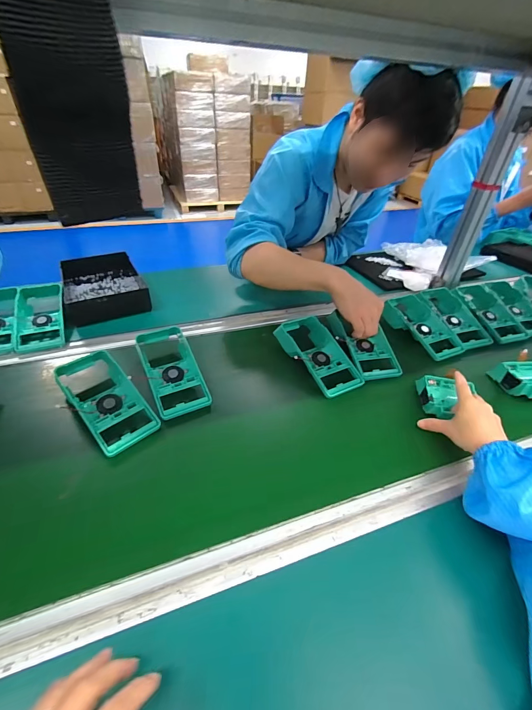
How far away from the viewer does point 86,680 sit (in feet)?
0.698

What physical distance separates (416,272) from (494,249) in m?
0.411

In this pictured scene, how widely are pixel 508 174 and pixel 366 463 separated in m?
1.292

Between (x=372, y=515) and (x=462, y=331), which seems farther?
(x=462, y=331)

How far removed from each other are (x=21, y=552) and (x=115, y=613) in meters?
0.741

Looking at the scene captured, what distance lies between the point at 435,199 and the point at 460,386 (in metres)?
1.042

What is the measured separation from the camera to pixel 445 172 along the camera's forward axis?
3.855ft

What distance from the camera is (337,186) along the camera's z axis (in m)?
0.794

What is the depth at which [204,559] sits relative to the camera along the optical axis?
1.085 feet

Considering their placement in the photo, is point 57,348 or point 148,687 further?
point 57,348

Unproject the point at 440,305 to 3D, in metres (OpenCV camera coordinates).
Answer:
(0.418, -0.119, 0.758)

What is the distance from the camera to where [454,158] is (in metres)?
1.149

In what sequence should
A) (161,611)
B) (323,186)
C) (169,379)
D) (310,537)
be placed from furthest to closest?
1. (323,186)
2. (169,379)
3. (310,537)
4. (161,611)

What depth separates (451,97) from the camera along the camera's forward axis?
1.878 ft

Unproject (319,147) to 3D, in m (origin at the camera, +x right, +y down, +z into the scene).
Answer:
(0.122, -0.469, 0.717)

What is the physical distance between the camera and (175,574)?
0.318 meters

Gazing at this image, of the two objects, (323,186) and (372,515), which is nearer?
(372,515)

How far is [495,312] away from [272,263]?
53.1cm

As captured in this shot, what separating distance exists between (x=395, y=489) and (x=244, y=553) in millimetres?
201

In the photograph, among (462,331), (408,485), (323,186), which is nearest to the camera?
(408,485)

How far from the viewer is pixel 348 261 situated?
978 mm

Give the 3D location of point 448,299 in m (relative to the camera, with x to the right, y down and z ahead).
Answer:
(0.426, -0.129, 0.740)

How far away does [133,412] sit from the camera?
46.7cm
